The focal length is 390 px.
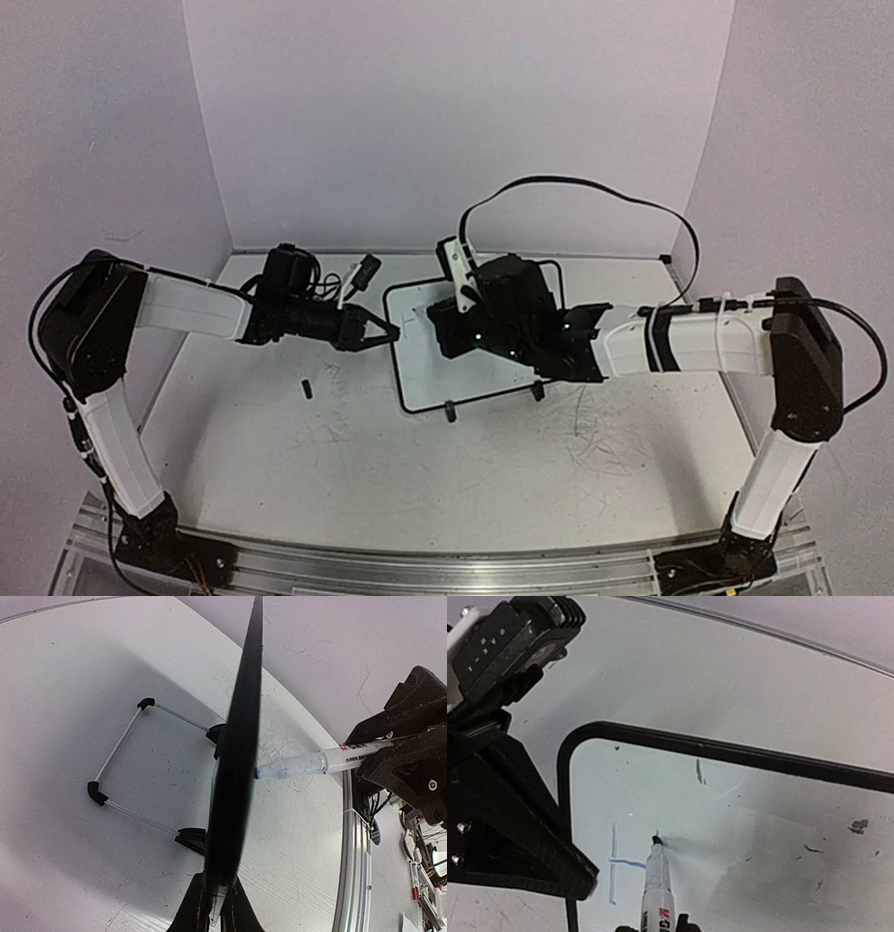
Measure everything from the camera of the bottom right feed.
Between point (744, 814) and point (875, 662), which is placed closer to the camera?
point (744, 814)

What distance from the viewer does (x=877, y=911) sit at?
12.3 centimetres

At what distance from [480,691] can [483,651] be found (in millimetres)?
15

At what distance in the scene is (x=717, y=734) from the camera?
0.408 meters

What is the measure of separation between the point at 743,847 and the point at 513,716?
407mm

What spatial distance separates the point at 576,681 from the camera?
0.487 m

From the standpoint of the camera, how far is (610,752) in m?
0.133

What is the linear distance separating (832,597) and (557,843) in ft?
1.552

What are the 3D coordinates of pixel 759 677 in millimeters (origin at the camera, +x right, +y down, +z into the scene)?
(109, -106, 459)

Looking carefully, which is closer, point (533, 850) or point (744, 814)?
point (744, 814)

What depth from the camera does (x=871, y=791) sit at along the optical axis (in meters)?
0.109

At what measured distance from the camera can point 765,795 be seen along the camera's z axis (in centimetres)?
12.0

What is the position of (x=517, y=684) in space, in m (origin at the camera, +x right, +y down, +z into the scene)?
(-0.059, -0.031, 0.139)

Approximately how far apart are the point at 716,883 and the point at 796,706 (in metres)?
0.329

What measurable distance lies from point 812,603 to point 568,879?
485mm

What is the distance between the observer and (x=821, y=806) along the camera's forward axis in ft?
0.379

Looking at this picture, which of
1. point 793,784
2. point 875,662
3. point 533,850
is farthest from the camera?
point 875,662

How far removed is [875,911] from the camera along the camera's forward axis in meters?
0.123

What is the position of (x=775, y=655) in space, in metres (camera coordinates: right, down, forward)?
(0.139, -0.141, 0.482)

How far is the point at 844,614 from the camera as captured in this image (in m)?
0.460

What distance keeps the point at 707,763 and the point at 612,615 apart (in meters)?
0.534

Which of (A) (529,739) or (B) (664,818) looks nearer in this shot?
(B) (664,818)

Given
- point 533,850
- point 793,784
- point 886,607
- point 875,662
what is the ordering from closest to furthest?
point 793,784, point 533,850, point 886,607, point 875,662
